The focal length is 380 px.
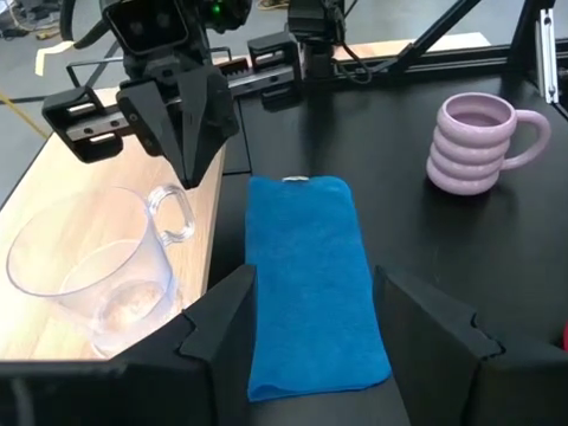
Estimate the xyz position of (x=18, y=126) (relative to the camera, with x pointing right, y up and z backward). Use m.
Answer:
(-1.685, 0.552, -2.402)

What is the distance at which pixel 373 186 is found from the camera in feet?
1.738

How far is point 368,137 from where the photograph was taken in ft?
1.988

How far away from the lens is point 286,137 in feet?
2.054

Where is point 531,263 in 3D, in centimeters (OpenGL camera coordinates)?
(27.4, -5.6, -42.1)

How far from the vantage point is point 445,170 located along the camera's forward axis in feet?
1.579

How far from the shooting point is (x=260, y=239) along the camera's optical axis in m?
0.472

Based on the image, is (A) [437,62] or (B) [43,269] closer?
(B) [43,269]

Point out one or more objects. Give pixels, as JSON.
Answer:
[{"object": "glass cup", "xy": [103, 278]}]

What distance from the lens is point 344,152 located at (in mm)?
588

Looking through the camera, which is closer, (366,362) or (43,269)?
(43,269)

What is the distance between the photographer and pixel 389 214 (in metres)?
0.490

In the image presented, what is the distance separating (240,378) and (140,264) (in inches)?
4.73

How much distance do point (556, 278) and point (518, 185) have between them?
148mm

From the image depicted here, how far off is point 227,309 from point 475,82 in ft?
2.473

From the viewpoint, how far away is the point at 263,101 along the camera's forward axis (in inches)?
12.08

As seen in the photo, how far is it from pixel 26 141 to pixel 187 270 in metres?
2.531

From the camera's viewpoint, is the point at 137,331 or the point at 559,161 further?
the point at 559,161
